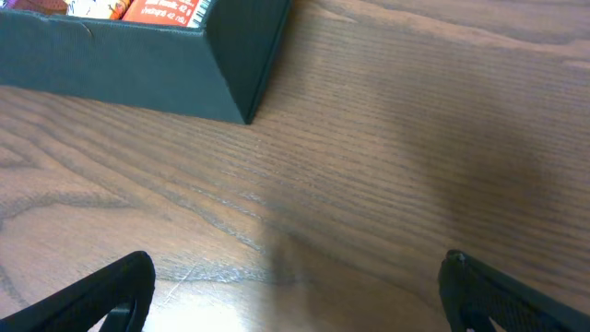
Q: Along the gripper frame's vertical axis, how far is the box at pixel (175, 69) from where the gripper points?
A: 0.052m up
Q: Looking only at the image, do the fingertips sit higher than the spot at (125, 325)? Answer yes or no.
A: yes
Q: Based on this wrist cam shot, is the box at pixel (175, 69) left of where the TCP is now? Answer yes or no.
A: yes
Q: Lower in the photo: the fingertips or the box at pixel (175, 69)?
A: the fingertips
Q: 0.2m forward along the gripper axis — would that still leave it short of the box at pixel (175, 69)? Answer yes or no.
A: no
